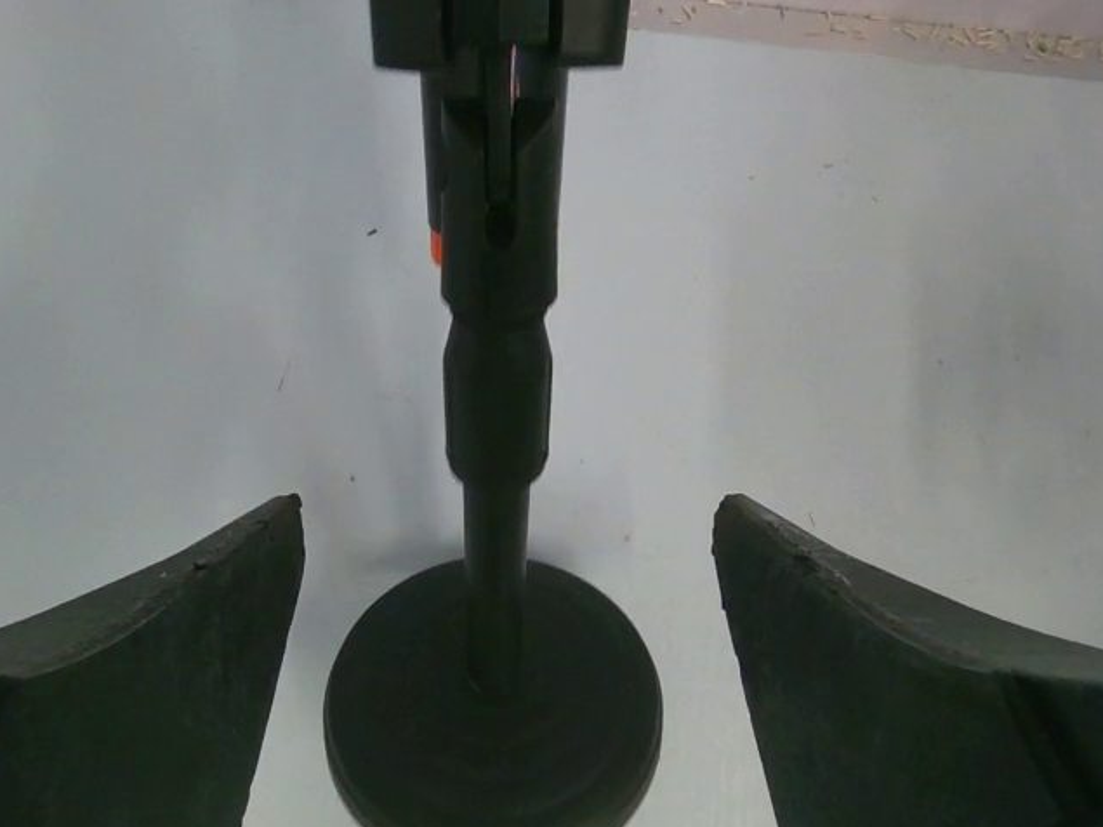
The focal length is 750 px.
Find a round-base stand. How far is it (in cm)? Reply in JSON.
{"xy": [457, 763], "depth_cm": 21.9}
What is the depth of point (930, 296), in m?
0.320
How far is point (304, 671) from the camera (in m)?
0.284
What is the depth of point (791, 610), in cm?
10.7
